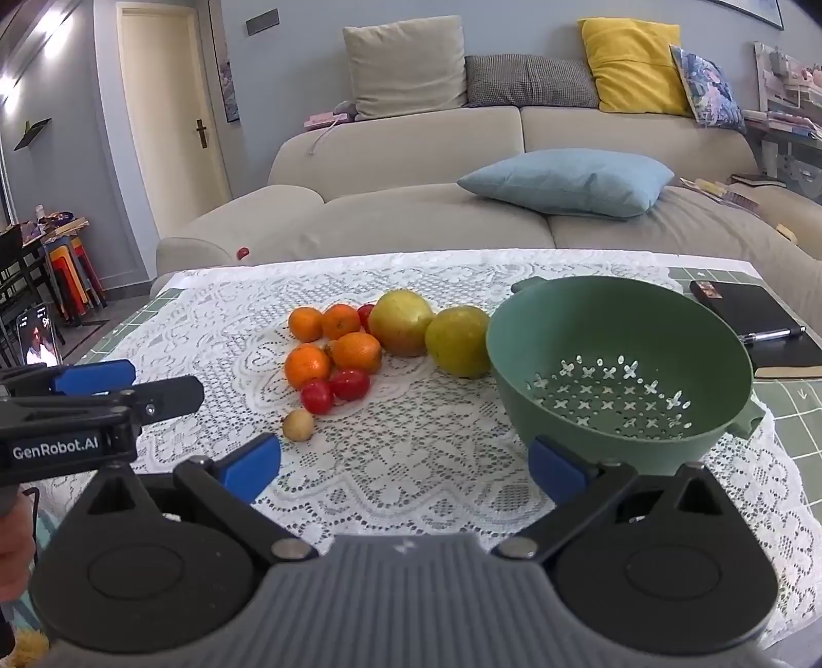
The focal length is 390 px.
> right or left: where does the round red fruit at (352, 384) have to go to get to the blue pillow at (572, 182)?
right
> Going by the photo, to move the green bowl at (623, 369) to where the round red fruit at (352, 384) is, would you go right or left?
left
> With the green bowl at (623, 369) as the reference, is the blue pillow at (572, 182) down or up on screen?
up
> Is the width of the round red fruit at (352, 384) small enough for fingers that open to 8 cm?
Yes
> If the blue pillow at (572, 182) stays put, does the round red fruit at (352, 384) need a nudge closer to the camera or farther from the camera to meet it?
farther
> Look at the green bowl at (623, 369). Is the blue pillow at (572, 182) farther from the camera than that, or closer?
farther
